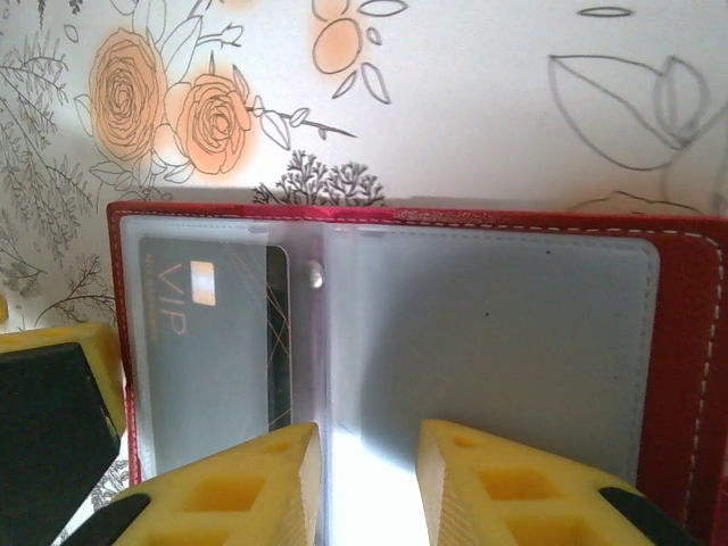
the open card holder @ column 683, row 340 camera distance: 7 centimeters
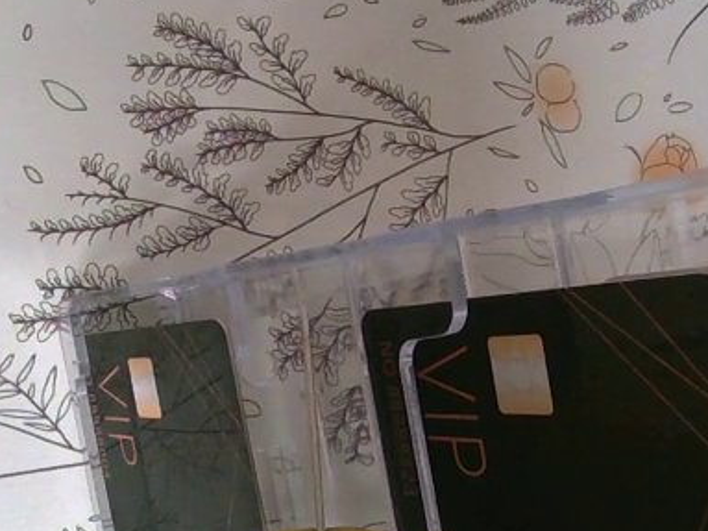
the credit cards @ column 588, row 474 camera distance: 9 centimeters
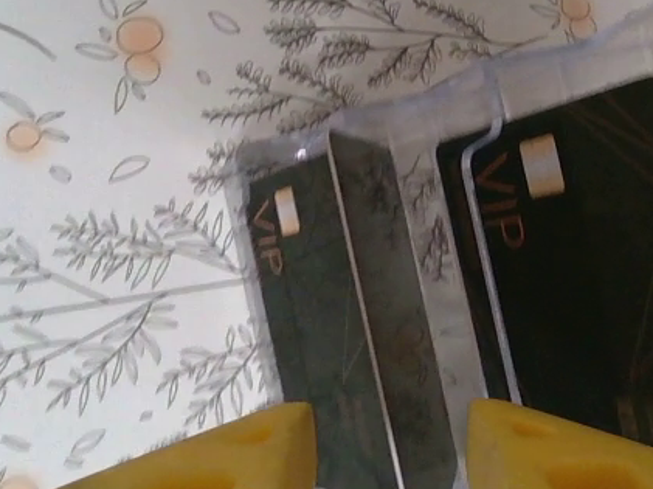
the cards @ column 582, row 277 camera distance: 11 centimeters
